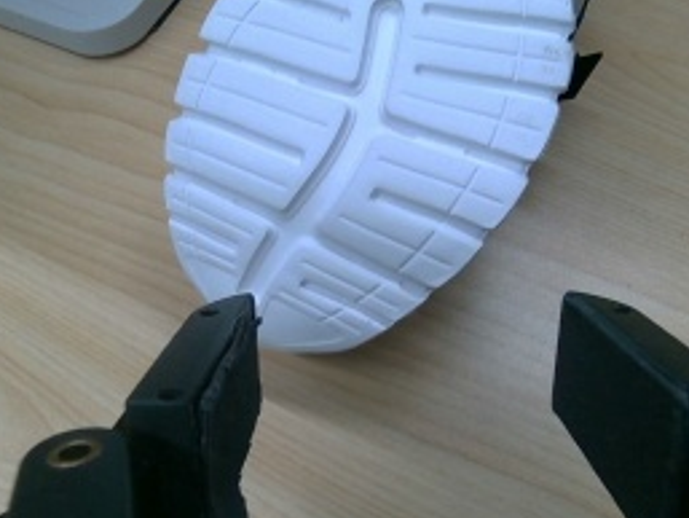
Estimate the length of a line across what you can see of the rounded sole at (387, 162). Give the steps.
Physical span ≈ 9.7 cm
Endpoints: (167, 162), (532, 162)
Apparent span = 532 - 167 = 365 px
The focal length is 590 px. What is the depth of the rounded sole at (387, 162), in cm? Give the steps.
Depth = focal length * physical span / apparent span = 590 * 9.7 / 365 = 15.7 cm
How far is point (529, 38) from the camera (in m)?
0.139
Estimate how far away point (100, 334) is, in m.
0.194
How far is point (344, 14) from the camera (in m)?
0.150
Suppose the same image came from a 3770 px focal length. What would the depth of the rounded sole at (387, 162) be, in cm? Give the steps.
Depth = focal length * physical span / apparent span = 3770 * 9.7 / 365 = 100.2 cm
